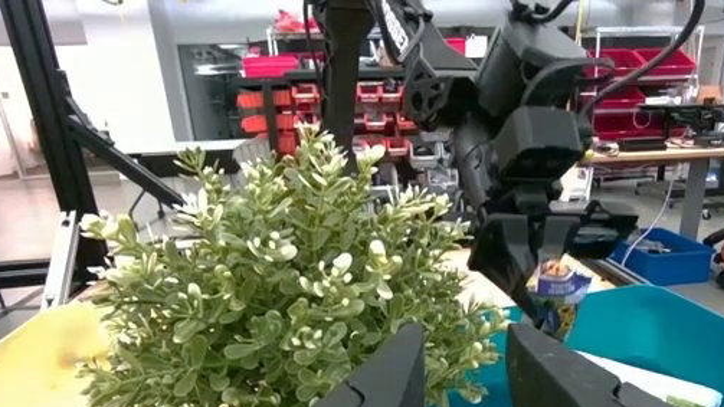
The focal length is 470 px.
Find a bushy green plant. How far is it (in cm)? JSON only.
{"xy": [254, 311], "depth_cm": 16.9}
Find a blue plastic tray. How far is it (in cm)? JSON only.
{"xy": [644, 328], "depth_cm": 42.3}
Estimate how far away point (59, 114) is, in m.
0.605
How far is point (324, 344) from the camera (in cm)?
16.0
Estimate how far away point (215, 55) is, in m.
4.140
